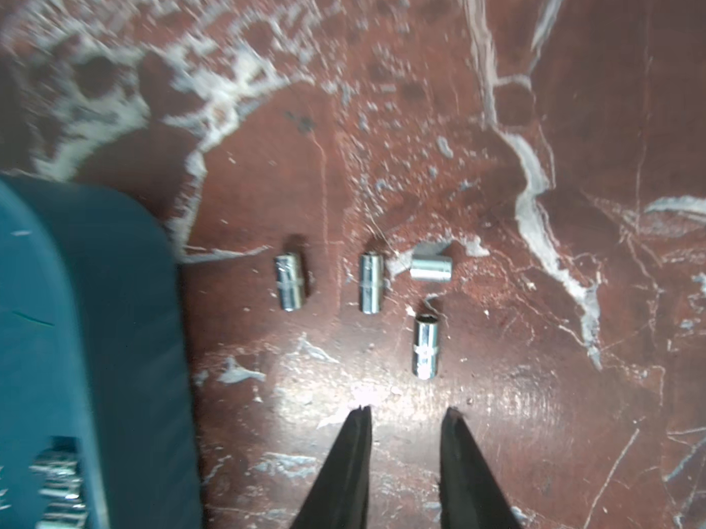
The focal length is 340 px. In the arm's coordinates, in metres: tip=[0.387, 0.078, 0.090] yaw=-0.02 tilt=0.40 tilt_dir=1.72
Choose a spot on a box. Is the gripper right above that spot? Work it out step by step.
Box: at (107, 301)
Spot straight below the gripper: (414, 336)
Offset right in the picture ≈ -0.110 m
Offset up in the picture ≈ 0.024 m
Picture right, in the arm's axes = (cos(yaw), sin(yaw)) = (cos(-0.02), sin(-0.02)) = (1.000, -0.020)
Picture up, in the arm's axes = (-sin(yaw), cos(yaw)) = (0.020, 1.000)
Move = offset right × picture right + offset up × picture up = -0.110 × (1.000, -0.020) + 0.024 × (0.020, 1.000) = (-0.110, 0.026) m
Target = tip + move = (0.387, 0.078) + (-0.110, 0.026) = (0.277, 0.104) m
Distance to move = √((-0.110)² + 0.026²) = 0.113 m
Lined up (within 0.02 m)? 0.113 ≥ 0.02, so no
